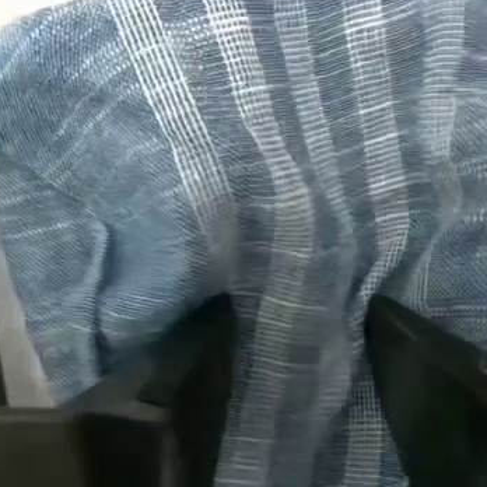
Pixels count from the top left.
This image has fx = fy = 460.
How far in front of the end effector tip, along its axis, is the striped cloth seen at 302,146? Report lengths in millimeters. 11
